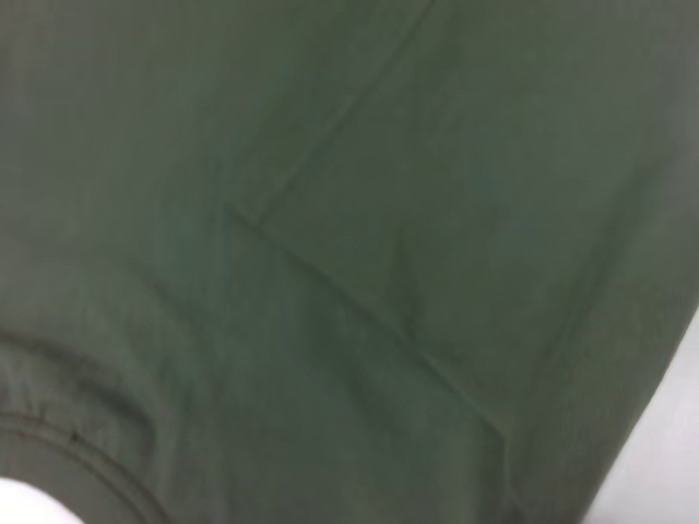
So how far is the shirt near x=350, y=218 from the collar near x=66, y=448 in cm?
15.1cm.
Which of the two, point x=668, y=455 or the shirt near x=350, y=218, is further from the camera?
The shirt near x=350, y=218.
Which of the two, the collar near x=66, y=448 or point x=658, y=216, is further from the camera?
The collar near x=66, y=448.
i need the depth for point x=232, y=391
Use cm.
24.4cm.
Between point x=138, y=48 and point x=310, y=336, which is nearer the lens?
Point x=310, y=336.
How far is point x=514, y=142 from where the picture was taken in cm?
21.6cm.
